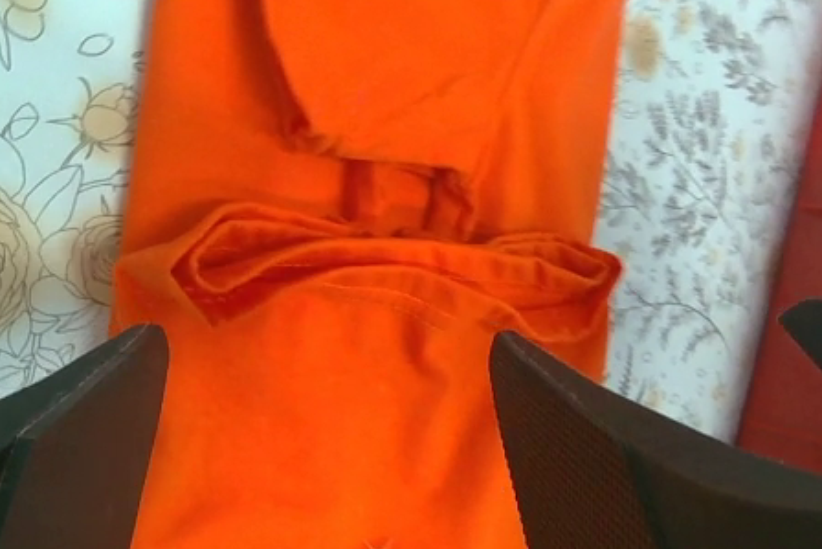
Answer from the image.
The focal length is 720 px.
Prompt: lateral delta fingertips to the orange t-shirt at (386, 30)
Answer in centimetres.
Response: right 2

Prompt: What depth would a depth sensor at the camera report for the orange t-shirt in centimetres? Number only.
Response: 23

